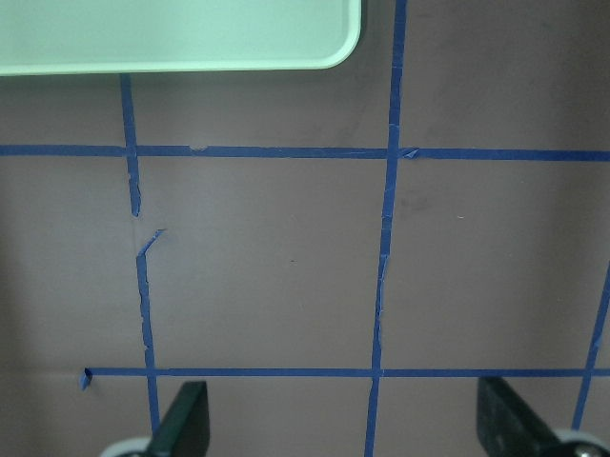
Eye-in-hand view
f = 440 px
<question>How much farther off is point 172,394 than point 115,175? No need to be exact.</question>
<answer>70 mm</answer>
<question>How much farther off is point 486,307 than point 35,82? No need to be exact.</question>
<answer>72 mm</answer>
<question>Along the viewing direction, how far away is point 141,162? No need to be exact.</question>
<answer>413 mm</answer>
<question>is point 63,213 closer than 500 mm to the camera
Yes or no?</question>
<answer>yes</answer>
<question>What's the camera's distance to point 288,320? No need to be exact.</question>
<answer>462 mm</answer>
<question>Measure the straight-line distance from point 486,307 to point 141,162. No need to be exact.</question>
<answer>375 mm</answer>
